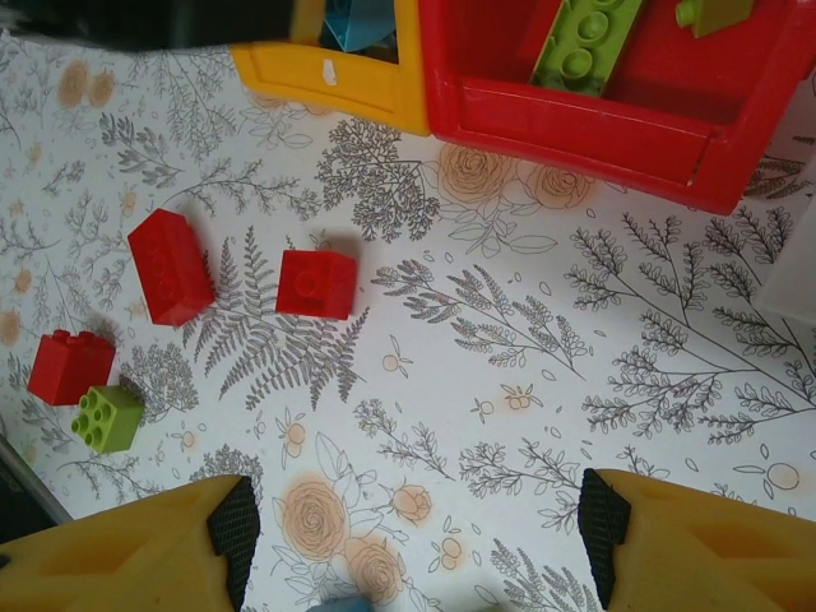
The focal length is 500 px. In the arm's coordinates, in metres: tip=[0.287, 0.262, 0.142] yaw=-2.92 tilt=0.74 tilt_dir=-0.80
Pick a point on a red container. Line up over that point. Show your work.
Red container: pixel (612, 109)
Going straight down, the gripper lands at: (549, 436)
Gap right in the image ≈ 0.037 m
Gap up in the image ≈ 0.112 m
Image right, in the arm's axes = (cos(yaw), sin(yaw)) = (cos(-2.92), sin(-2.92)) = (-0.976, -0.220)
Image up, in the arm's axes = (-sin(yaw), cos(yaw)) = (0.220, -0.976)
Move = gap right * image right + gap up * image up = 0.037 * (-0.976, -0.220) + 0.112 * (0.220, -0.976) = (-0.011, -0.117) m
New position = tip + move = (0.287, 0.262) + (-0.011, -0.117) = (0.276, 0.145) m
Length of the move = sqrt((-0.011)^2 + (-0.117)^2) = 0.118 m
Already lined up (within 0.02 m)? 0.118 >= 0.02, so no
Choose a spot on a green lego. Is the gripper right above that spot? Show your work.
Green lego: pixel (109, 418)
Going straight down, the gripper lands at: (549, 436)
Gap right in the image ≈ -0.261 m
Gap up in the image ≈ 0.007 m
Image right, in the arm's axes = (cos(yaw), sin(yaw)) = (cos(-2.92), sin(-2.92)) = (-0.976, -0.220)
Image up, in the arm's axes = (-sin(yaw), cos(yaw)) = (0.220, -0.976)
Move = gap right * image right + gap up * image up = -0.261 * (-0.976, -0.220) + 0.007 * (0.220, -0.976) = (0.256, 0.051) m
New position = tip + move = (0.287, 0.262) + (0.256, 0.051) = (0.543, 0.313) m
Length of the move = sqrt(0.256^2 + 0.051^2) = 0.261 m
Lined up (within 0.02 m)? 0.261 >= 0.02, so no
